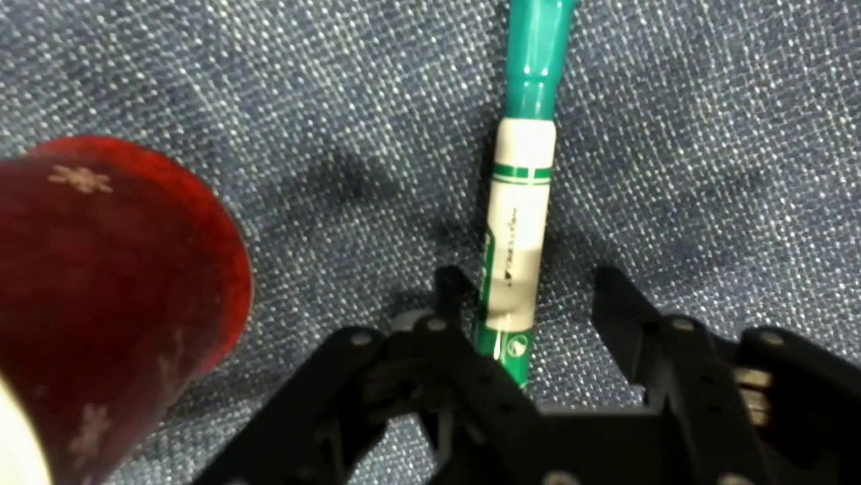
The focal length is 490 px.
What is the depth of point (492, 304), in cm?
15.3
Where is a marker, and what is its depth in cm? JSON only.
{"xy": [522, 221], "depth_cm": 14.5}
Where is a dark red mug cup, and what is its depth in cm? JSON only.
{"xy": [114, 270], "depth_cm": 10.4}
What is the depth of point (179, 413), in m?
0.178
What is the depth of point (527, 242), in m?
0.147
